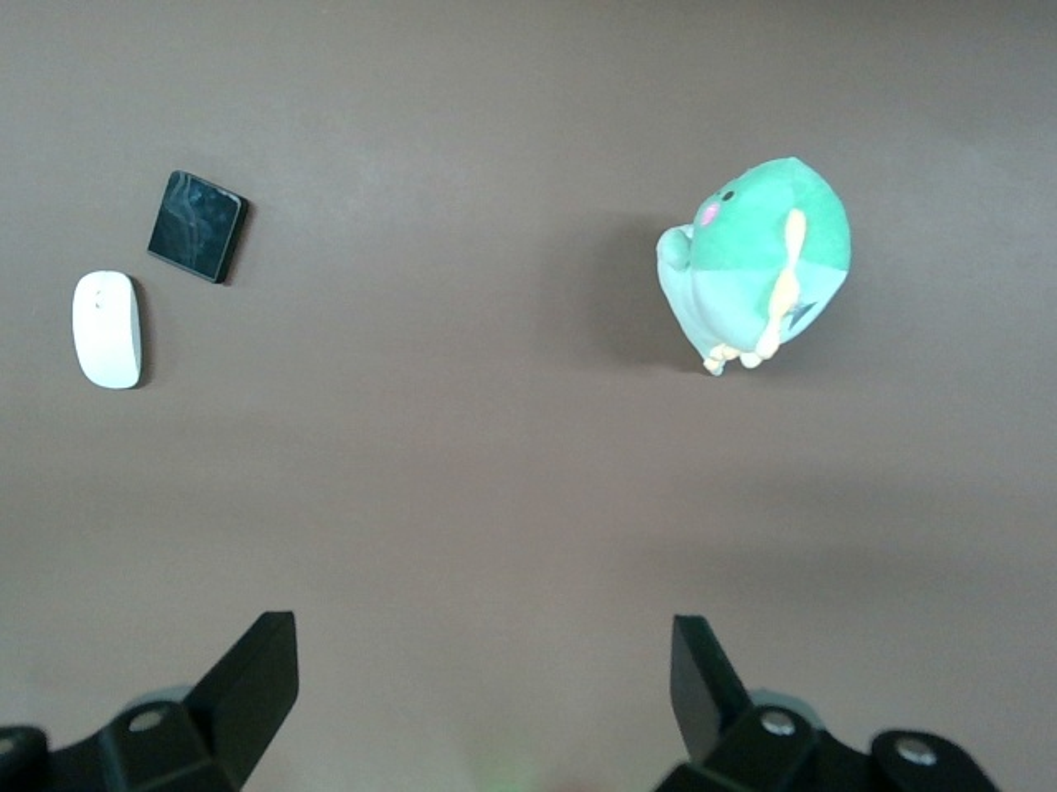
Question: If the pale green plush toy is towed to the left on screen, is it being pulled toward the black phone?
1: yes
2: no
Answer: 1

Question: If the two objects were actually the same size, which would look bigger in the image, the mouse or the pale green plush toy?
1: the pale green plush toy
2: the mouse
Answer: 1

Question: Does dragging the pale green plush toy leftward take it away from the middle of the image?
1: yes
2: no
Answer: 2

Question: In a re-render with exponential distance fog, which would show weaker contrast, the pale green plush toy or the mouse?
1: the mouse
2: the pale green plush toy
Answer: 1

